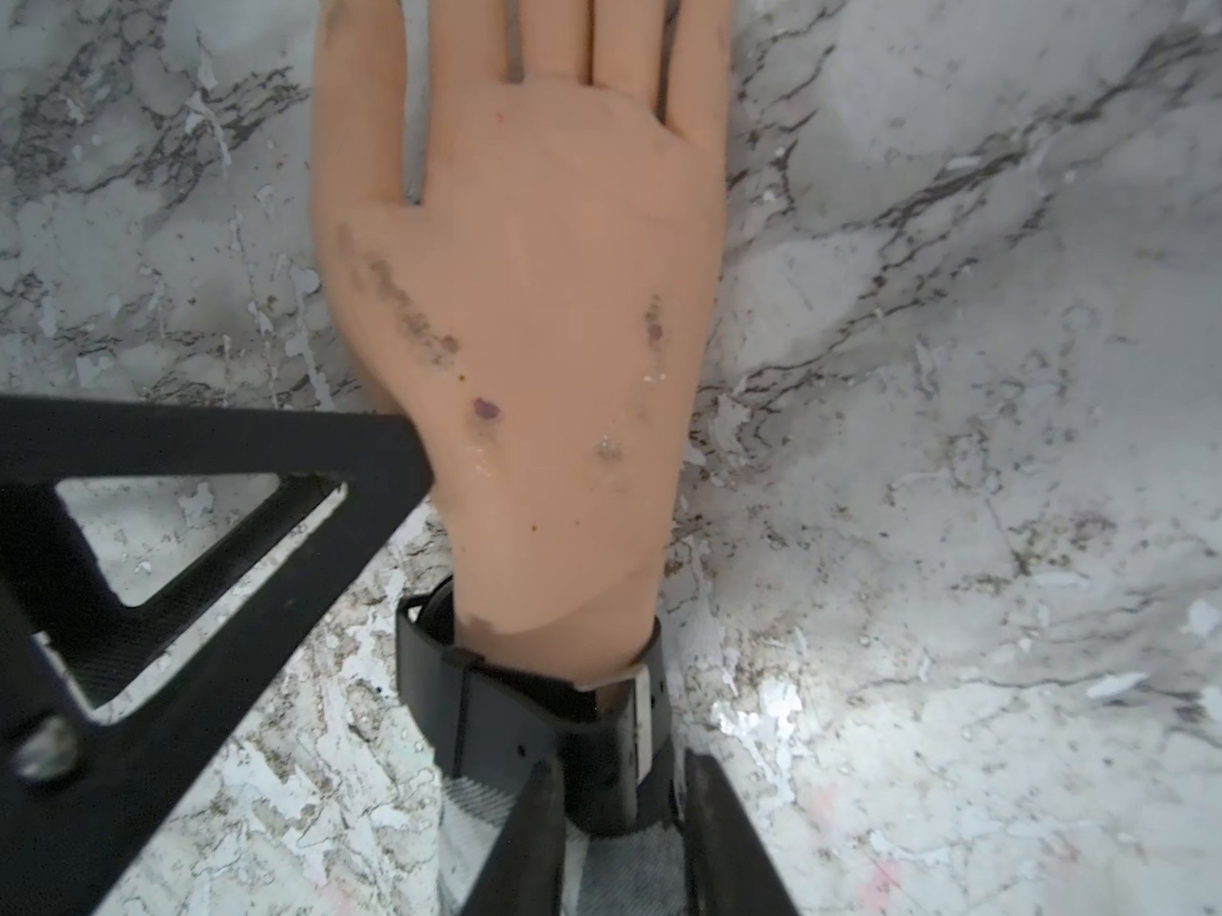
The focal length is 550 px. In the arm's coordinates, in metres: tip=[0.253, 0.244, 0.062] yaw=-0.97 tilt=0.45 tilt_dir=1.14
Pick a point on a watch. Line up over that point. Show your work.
Watch: at (497, 718)
Spot straight below the gripper: (624, 772)
Offset right in the image ≈ -0.026 m
Offset up in the image ≈ 0.006 m
Image right, in the arm's axes = (cos(yaw), sin(yaw)) = (cos(-0.97), sin(-0.97)) = (0.565, -0.825)
Image up, in the arm's axes = (-sin(yaw), cos(yaw)) = (0.825, 0.565)
Move = offset right × image right + offset up × image up = -0.026 × (0.565, -0.825) + 0.006 × (0.825, 0.565) = (-0.010, 0.025) m
Goal = tip + move = (0.253, 0.244) + (-0.010, 0.025) = (0.243, 0.269) m
Distance to move = √((-0.010)² + 0.025²) = 0.027 m
Lined up already (within 0.02 m)? 0.027 ≥ 0.02, so no
